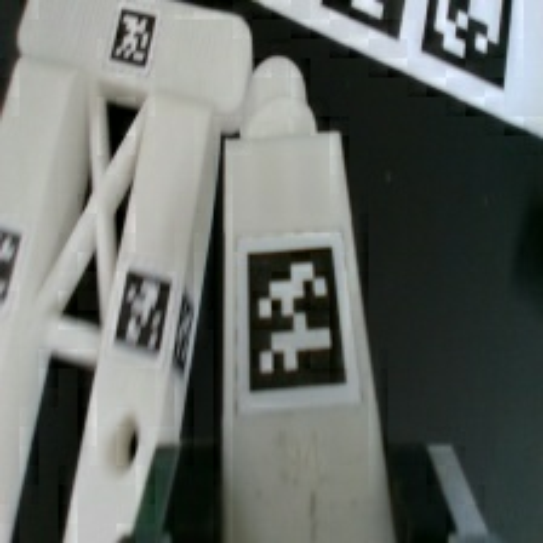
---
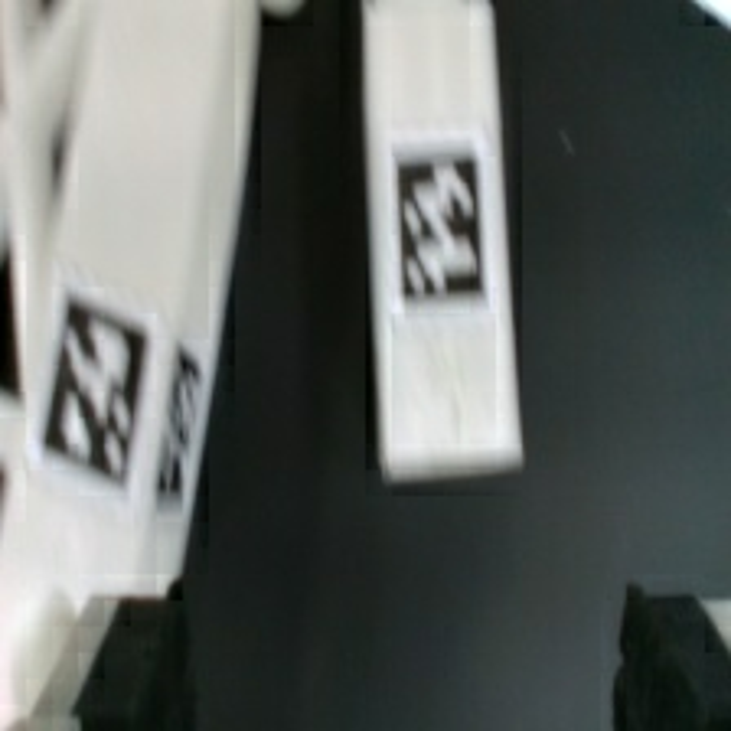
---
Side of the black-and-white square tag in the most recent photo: left.
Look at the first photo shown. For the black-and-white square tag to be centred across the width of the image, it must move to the right.
